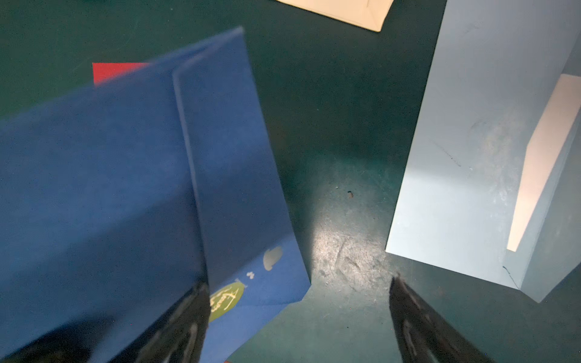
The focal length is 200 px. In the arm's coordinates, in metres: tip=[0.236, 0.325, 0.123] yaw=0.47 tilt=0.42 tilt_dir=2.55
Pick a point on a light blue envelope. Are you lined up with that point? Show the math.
Light blue envelope: at (455, 173)
Going straight down, the gripper lands at: (319, 222)
Offset right in the picture ≈ 0.113 m
Offset up in the picture ≈ 0.049 m
Picture right, in the arm's axes = (cos(yaw), sin(yaw)) = (cos(0.47), sin(0.47)) = (0.892, 0.453)
Picture up, in the arm's axes = (-sin(yaw), cos(yaw)) = (-0.453, 0.892)
Move = offset right × picture right + offset up × picture up = 0.113 × (0.892, 0.453) + 0.049 × (-0.453, 0.892) = (0.079, 0.095) m
New position = tip + move = (0.236, 0.325) + (0.079, 0.095) = (0.315, 0.420) m
Distance to move = √(0.079² + 0.095²) = 0.124 m
Lined up (within 0.02 m)? 0.124 ≥ 0.02, so no
